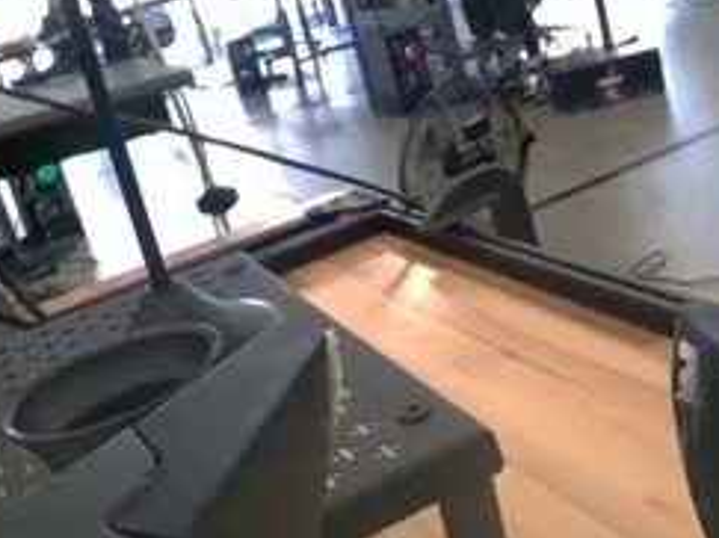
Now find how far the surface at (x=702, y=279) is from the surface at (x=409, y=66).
2.59 m
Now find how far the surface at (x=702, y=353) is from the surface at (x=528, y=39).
4.85 m
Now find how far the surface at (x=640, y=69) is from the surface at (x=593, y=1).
0.48 m
